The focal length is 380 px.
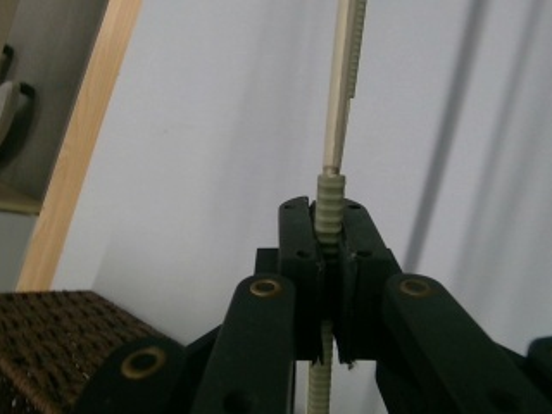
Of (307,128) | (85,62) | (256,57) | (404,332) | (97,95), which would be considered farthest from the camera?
(85,62)

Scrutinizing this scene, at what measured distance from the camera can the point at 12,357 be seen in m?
0.219

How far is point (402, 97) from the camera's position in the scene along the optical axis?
25.0 centimetres

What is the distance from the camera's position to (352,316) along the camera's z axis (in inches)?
3.23

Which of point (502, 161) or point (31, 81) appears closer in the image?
point (502, 161)

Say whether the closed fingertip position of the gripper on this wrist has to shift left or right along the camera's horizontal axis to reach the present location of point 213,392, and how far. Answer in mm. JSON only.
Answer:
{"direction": "left", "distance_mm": 20}

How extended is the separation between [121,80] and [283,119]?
0.208 meters

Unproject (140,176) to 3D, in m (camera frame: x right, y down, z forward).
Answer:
(-0.129, -0.029, 0.359)

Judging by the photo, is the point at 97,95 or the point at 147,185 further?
the point at 97,95

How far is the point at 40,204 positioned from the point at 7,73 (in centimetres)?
78.3

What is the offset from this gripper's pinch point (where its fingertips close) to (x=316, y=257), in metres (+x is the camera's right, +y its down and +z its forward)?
(-0.002, 0.004, -0.032)

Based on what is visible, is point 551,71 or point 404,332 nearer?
point 404,332

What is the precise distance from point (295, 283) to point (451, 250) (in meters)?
0.173

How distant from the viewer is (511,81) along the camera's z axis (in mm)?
219

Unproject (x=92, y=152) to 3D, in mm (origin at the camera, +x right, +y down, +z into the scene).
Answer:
(-209, -62, 429)

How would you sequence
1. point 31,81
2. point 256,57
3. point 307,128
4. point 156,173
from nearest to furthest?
point 307,128
point 256,57
point 156,173
point 31,81

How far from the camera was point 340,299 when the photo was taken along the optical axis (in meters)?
0.086

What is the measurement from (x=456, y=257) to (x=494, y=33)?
0.141 meters

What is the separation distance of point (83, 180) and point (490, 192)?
1.330ft

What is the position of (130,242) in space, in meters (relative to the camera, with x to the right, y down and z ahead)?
(-0.137, 0.033, 0.353)

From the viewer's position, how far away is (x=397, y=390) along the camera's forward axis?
0.070 meters

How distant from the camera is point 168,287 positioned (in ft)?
1.058

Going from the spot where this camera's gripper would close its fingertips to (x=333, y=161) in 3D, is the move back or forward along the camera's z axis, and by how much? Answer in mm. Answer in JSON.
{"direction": "back", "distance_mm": 23}

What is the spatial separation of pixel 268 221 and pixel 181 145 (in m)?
0.117

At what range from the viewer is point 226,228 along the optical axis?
302 mm

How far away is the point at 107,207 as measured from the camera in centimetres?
37.5

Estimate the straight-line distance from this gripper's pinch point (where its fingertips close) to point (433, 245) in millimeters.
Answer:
143
